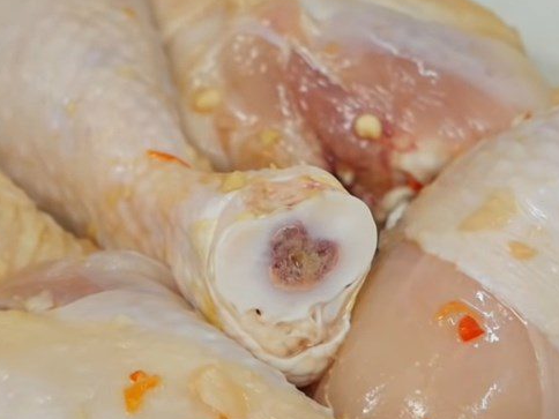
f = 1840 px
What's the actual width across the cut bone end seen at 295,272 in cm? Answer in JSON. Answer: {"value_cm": 2.6}
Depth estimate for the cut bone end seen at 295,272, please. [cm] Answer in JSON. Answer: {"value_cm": 26.5}
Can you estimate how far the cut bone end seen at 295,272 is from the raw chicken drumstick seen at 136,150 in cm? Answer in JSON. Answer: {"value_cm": 4.0}
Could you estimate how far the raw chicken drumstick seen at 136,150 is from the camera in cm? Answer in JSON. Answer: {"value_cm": 29.0}
